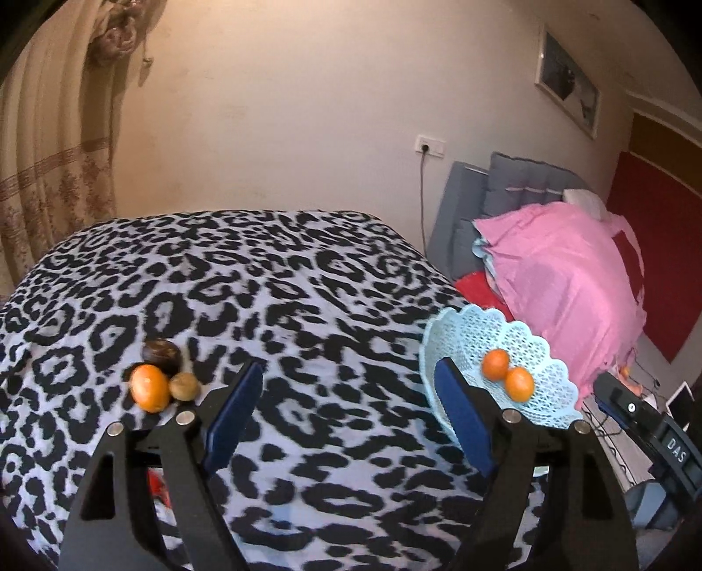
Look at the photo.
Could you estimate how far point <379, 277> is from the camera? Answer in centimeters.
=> 40.9 cm.
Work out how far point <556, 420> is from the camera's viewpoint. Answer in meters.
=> 0.212 m.
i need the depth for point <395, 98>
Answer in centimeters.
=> 101.9 cm.
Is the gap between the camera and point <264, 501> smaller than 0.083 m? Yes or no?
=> No.
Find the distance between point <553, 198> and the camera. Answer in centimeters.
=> 130.7 cm.
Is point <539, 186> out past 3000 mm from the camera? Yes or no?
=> No.
